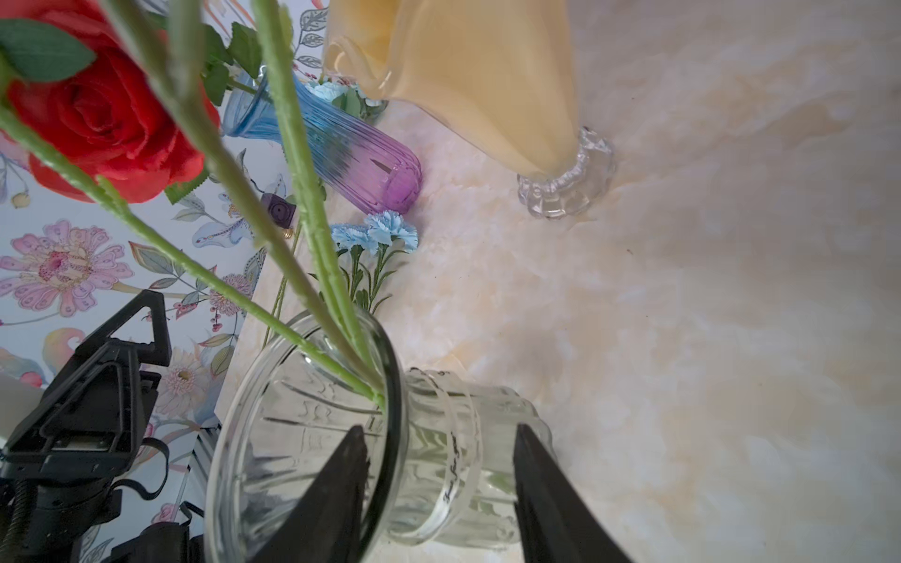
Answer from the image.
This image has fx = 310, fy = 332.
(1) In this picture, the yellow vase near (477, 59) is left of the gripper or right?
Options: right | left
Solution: right
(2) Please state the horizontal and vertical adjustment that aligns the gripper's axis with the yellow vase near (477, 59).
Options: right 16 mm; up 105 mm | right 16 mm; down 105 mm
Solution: right 16 mm; up 105 mm
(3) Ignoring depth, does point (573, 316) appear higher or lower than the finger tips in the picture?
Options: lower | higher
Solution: higher
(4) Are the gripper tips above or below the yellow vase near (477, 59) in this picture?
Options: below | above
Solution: below
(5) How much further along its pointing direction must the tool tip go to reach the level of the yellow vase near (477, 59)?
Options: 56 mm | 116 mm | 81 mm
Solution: 116 mm
